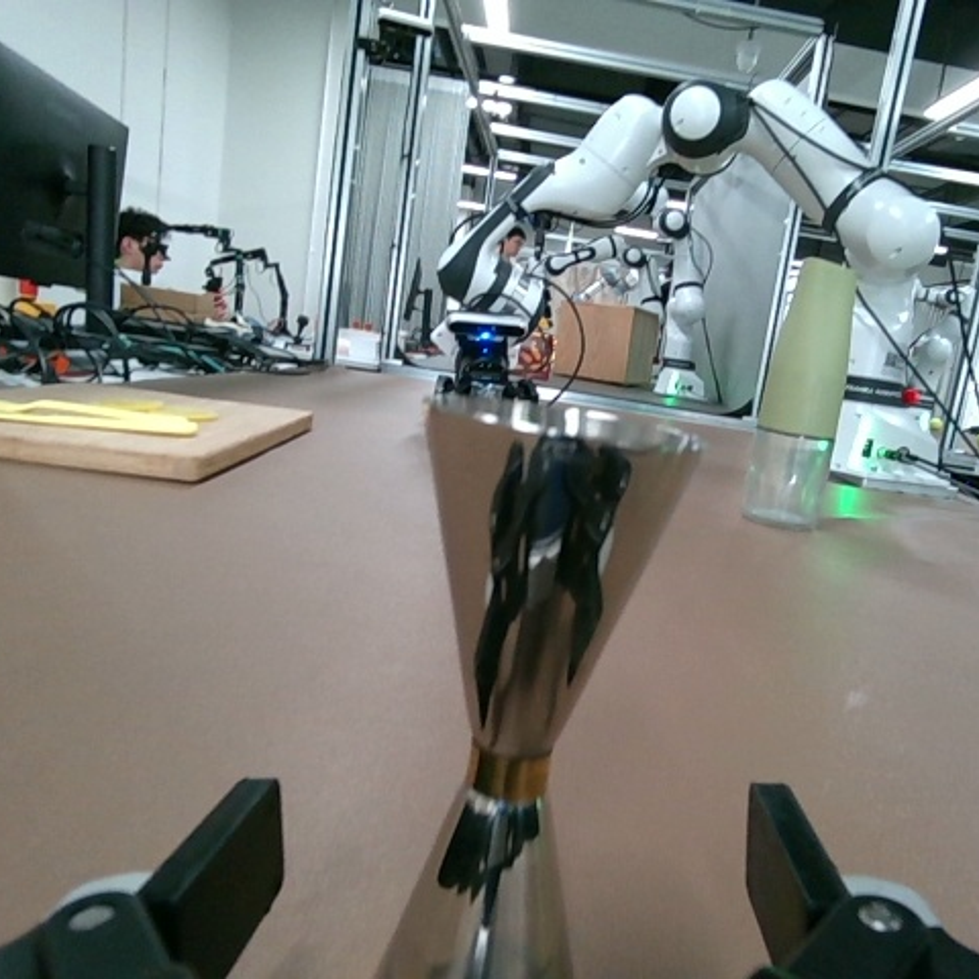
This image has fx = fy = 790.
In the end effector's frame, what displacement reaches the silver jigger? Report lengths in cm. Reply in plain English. Along the gripper's own axes, the silver jigger is offset from the fingertips by 0.9 cm right, 6.7 cm up and 4.8 cm back.
